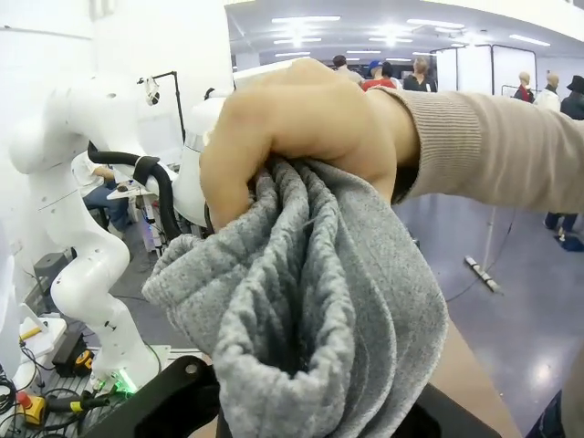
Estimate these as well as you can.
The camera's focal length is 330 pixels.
Q: Compare the depth of the spot at 554,289 and the bunched waistband at 310,301. Which is farther?
A: spot at 554,289
Q: Answer this for the image: the spot at 555,235 closer to the camera than the spot at 451,66?
A: Yes.
Q: Find out if the spot at 260,51 is farther than 40 feet from the camera
A: No.
Q: How far is the spot at 432,298 from where the picture was taken, in feet? Leave out the unit.
A: 0.3
Q: How far into the scene is the spot at 310,277, counting from the camera, in feet? Leave out the unit.
A: 0.3
Q: Camera-to-spot at 503,72 range, in feet? Leave out the unit.
A: 13.5
